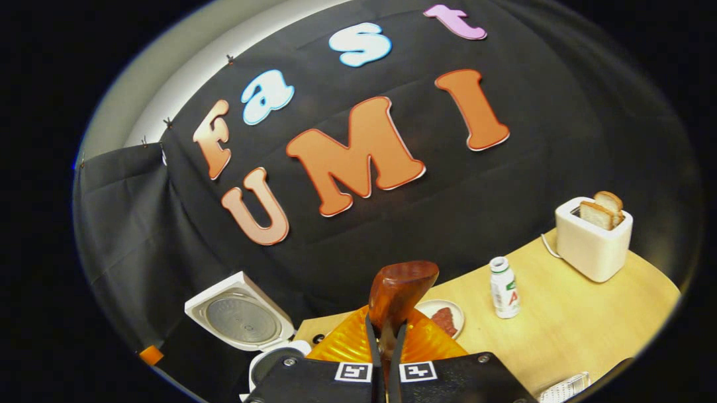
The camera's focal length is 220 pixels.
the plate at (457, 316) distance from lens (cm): 41.7
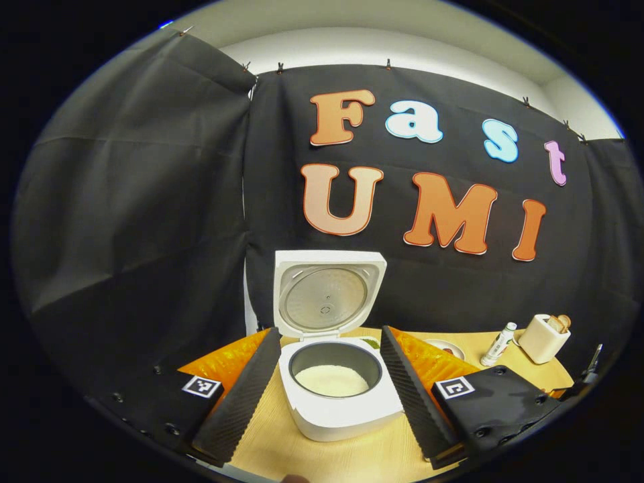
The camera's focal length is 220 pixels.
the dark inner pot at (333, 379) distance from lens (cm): 44.3
